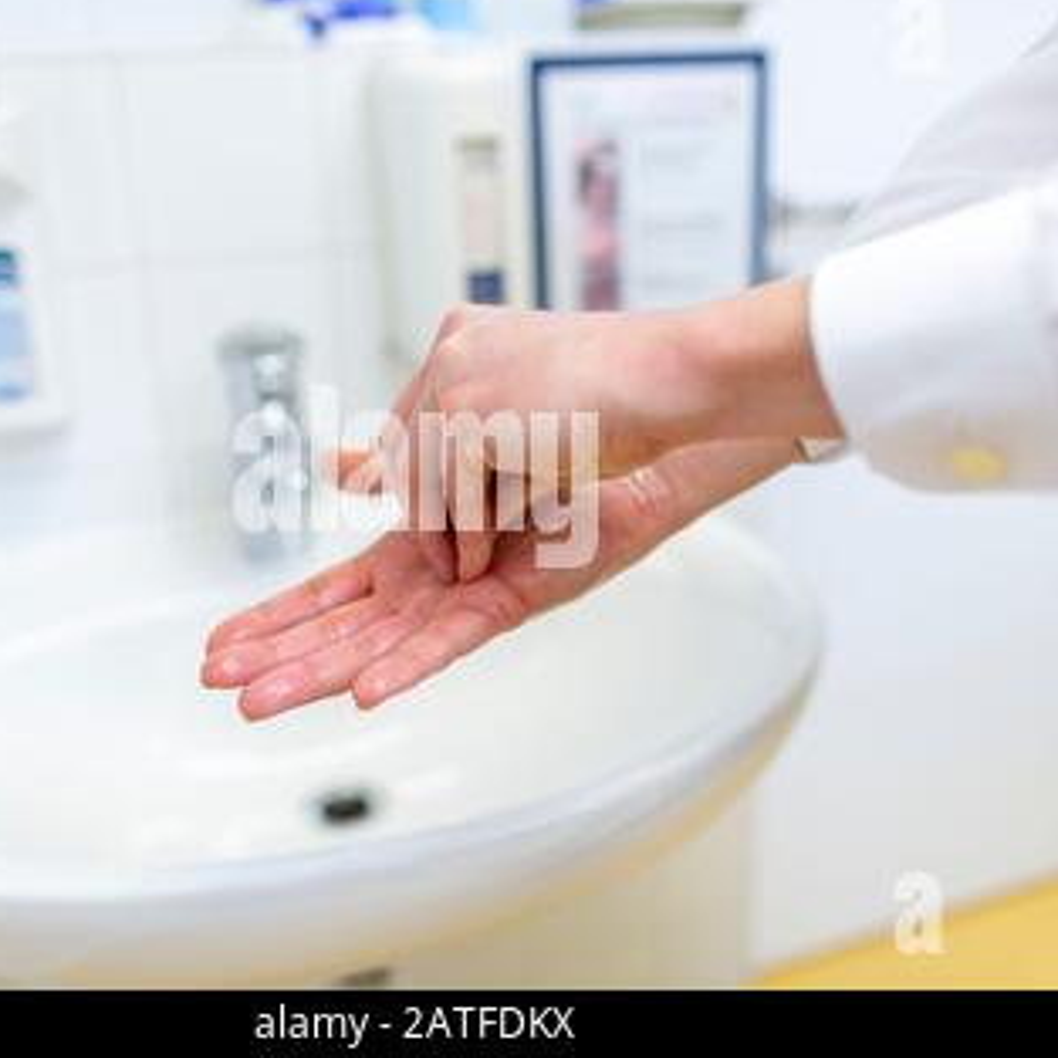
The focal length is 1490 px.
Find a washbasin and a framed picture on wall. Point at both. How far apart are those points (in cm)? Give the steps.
Washbasin: pixel (272, 816), depth ≈ 95.3 cm
Framed picture on wall: pixel (647, 177), depth ≈ 97.1 cm
Offset in the image plane ≈ 47.9 cm
Depth offset = 97.1 - 95.3 = 1.8 cm
Straight-line distance = √(offset in the image plane² + depth offset²) = √(47.9² + 1.8²) = 47.9 cm
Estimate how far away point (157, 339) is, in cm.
98.5
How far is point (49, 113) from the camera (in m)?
0.922
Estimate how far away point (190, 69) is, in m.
0.938
